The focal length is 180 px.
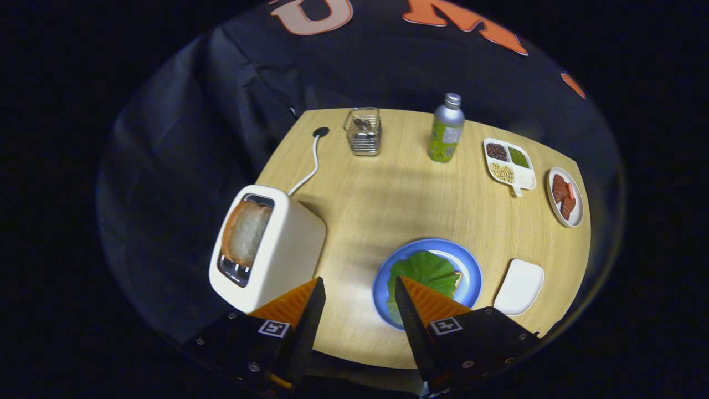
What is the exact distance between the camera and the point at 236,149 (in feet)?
2.214

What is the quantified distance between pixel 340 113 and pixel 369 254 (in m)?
0.555

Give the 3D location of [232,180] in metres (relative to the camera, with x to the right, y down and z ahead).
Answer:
(-0.582, -0.136, 0.684)

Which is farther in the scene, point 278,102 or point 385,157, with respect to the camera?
point 278,102

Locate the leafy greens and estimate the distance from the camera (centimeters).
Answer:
[423,272], 29.6 centimeters

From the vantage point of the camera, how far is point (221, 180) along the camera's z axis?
2.042 ft

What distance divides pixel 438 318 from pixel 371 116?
1.550 feet

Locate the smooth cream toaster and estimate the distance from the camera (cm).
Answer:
(277,255), 23.2 cm

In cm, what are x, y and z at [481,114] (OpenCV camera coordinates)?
(41.2, -35.5, 43.3)

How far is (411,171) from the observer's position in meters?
0.415

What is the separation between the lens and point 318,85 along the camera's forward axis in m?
0.634

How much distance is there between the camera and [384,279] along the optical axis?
312mm

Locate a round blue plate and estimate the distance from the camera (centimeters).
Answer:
(473, 270), 27.2 centimeters

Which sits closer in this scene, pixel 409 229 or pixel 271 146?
pixel 409 229

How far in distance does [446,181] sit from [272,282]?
416mm

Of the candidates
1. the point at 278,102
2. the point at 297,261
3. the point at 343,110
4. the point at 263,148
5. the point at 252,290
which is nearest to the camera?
the point at 252,290

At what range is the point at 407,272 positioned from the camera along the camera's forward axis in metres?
0.304

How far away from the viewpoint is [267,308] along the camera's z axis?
0.084m

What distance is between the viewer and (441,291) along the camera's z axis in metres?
0.274

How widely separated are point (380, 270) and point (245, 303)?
24.1 cm

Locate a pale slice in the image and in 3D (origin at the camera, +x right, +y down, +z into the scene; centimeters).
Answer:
[245,232], at (-17.4, 4.5, 23.5)
